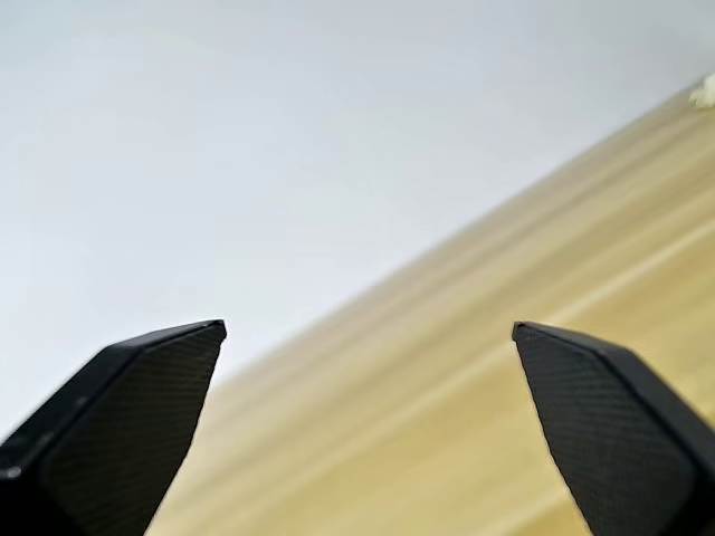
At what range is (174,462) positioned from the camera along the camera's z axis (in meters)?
0.072

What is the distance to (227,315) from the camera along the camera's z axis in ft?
1.874

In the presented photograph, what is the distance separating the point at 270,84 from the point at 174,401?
1.756 ft

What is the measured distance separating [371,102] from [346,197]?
14.2cm

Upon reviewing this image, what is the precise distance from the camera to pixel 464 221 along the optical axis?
568mm

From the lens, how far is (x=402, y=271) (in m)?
0.587

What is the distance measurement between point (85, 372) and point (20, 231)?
661 mm

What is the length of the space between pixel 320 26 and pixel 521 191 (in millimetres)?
396

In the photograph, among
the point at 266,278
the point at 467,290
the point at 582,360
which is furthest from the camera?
the point at 266,278

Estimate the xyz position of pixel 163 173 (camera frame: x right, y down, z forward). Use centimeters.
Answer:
(-30.0, -17.3, 50.9)

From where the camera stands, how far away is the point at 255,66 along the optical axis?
1.586 ft

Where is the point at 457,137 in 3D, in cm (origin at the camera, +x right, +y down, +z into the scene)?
(14.7, -23.7, 53.1)

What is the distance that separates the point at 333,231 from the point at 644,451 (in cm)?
51.8

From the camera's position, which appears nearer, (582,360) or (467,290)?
(582,360)

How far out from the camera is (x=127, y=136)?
49.2 centimetres

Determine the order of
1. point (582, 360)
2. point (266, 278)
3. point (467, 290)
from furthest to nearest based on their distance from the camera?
point (266, 278) > point (467, 290) > point (582, 360)

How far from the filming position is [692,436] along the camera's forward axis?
0.160 ft

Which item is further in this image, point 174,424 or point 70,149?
point 70,149

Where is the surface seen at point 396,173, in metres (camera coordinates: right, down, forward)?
(0.051, -0.183, 0.535)

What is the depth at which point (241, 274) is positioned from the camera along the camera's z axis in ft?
1.820

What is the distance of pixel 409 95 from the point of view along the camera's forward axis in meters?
0.508

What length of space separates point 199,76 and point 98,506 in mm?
577

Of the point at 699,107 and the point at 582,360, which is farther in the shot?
the point at 699,107
